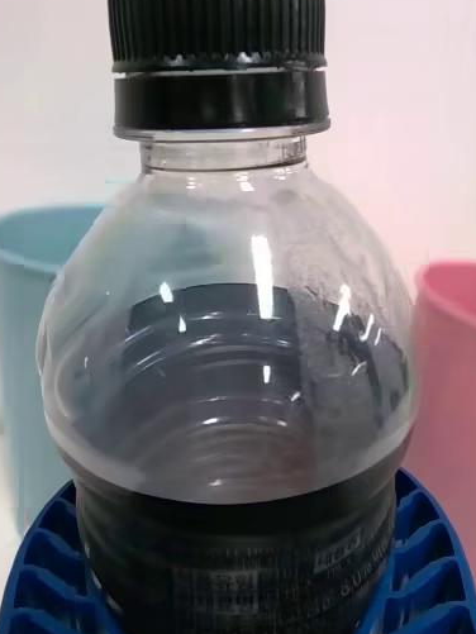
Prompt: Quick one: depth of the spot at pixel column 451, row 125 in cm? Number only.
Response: 43.7

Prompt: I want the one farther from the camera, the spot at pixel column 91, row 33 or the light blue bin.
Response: spot at pixel column 91, row 33

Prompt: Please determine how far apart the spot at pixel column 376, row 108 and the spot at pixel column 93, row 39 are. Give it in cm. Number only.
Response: 23.3

